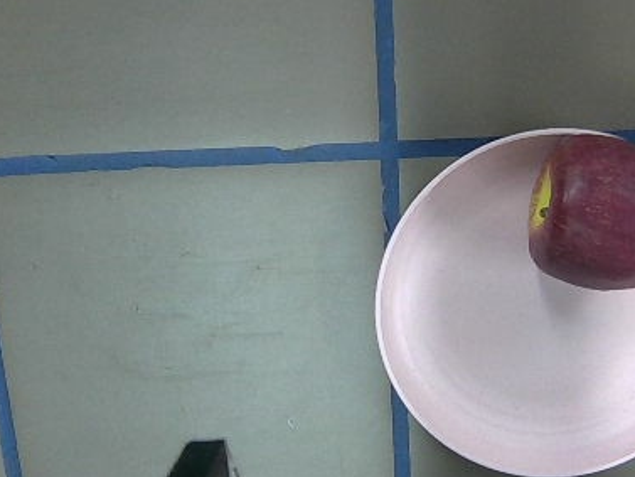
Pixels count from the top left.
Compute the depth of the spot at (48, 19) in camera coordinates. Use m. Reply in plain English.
From the lens, the spot at (48, 19) is about 0.449 m away.
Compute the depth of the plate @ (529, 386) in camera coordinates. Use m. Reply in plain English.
From the lens, the plate @ (529, 386) is about 0.452 m away.
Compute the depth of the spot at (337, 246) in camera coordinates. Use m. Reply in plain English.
From the lens, the spot at (337, 246) is about 0.455 m away.
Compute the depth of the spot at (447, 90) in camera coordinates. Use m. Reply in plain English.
From the lens, the spot at (447, 90) is about 0.431 m away.
